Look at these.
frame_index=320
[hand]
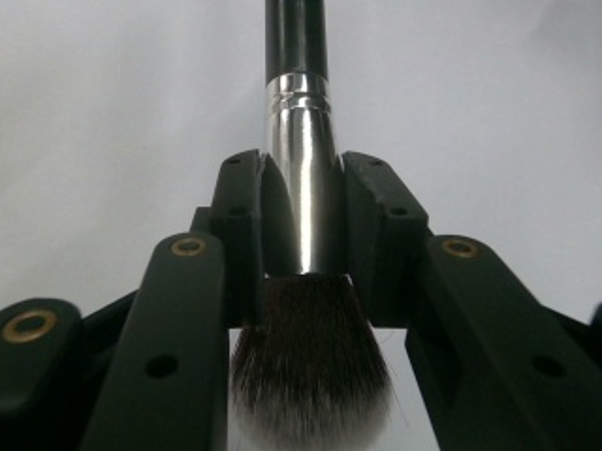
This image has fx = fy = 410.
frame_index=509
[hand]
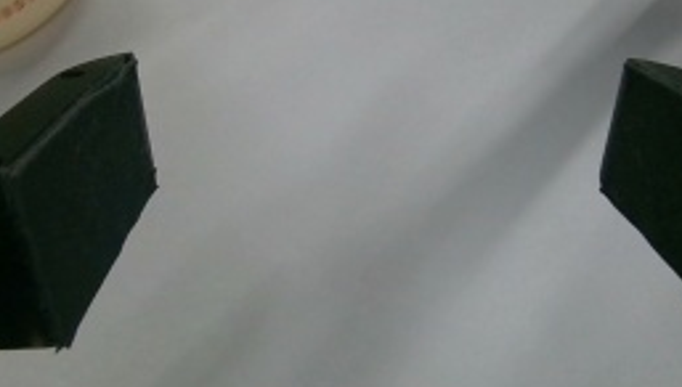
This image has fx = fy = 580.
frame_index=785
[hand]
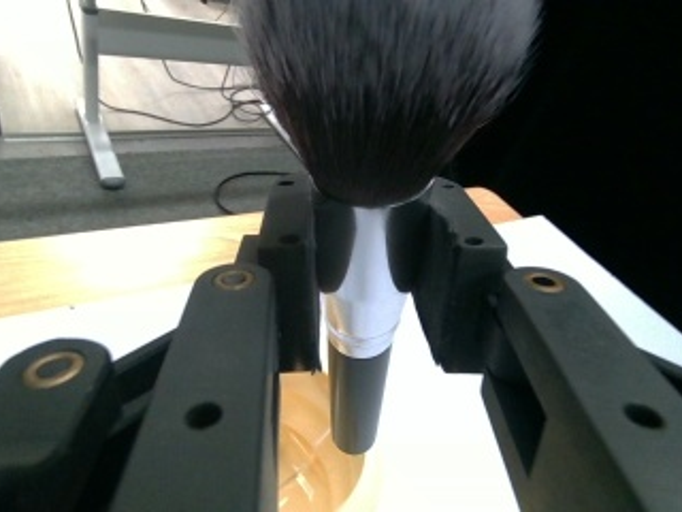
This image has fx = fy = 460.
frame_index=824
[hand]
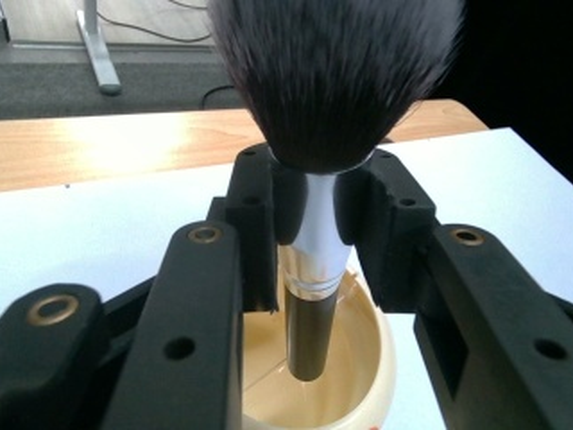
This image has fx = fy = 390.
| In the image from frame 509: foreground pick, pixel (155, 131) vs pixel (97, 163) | pixel (97, 163) |
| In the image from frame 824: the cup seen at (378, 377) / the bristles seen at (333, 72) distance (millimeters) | 117 |
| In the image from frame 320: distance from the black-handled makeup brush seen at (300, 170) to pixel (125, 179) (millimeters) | 100 |
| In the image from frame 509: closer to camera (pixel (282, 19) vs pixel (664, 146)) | pixel (664, 146) |
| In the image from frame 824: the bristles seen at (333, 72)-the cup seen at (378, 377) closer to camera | bristles |
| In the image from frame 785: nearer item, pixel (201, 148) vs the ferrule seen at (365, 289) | ferrule seen at (365, 289) |
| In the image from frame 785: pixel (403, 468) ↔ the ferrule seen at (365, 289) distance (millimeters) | 247 |
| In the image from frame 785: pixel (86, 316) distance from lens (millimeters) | 319 |
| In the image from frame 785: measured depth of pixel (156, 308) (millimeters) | 344 |
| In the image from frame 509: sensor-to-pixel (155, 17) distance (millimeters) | 197 |
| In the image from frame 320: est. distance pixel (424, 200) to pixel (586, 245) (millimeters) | 84 |
